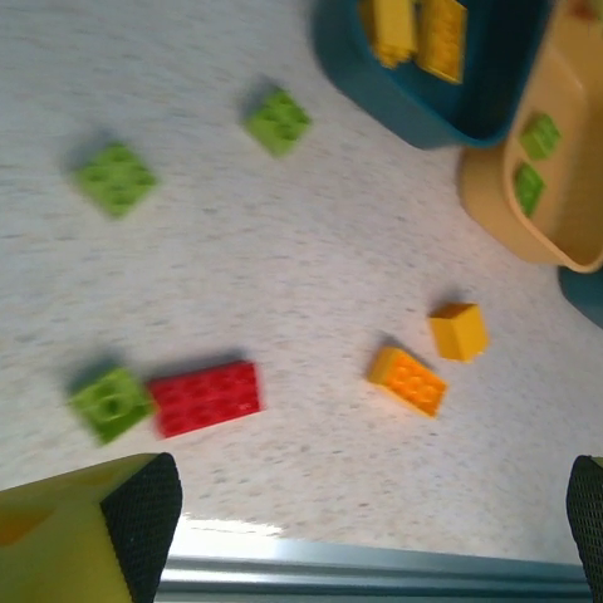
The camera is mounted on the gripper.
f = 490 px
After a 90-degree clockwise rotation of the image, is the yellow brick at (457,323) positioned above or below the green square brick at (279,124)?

below

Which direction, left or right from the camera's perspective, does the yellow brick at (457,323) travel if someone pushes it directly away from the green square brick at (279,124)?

right

